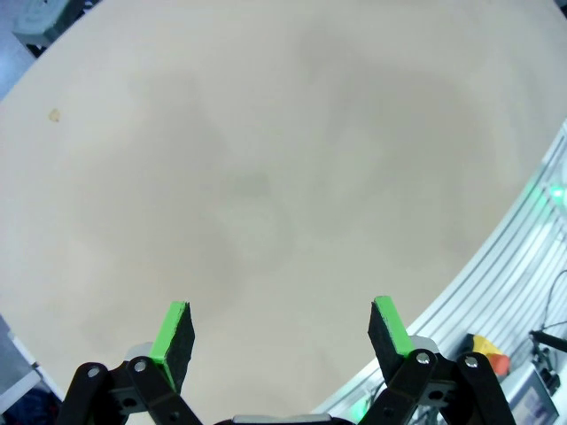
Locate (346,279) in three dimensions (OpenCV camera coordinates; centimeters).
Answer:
(7.4, 7.1, 36.1)

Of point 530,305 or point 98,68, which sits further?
point 530,305

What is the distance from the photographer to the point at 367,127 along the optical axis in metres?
0.36

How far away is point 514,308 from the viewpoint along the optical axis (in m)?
0.55

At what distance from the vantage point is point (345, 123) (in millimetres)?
356

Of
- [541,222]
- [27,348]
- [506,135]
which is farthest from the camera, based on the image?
[541,222]

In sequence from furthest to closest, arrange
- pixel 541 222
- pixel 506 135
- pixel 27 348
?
pixel 541 222
pixel 506 135
pixel 27 348

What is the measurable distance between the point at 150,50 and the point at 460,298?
64.0cm

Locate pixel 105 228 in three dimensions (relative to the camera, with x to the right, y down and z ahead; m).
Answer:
(-0.201, 0.013, 0.329)

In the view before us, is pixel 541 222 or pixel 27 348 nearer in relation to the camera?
pixel 27 348

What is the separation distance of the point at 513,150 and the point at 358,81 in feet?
0.87

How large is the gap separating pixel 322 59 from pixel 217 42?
127 mm

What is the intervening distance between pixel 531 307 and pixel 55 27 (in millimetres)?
1590

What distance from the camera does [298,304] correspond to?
35.5 centimetres

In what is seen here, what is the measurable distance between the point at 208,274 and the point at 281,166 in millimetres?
144

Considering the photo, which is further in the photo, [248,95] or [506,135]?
[506,135]

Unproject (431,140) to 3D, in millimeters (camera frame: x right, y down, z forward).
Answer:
(188, -98, 369)

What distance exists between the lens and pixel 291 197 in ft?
1.15

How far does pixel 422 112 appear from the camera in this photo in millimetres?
367

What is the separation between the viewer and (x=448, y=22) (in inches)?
14.65

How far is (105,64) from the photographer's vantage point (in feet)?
1.06

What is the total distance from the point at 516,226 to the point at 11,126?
894 mm

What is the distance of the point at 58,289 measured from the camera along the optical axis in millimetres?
322
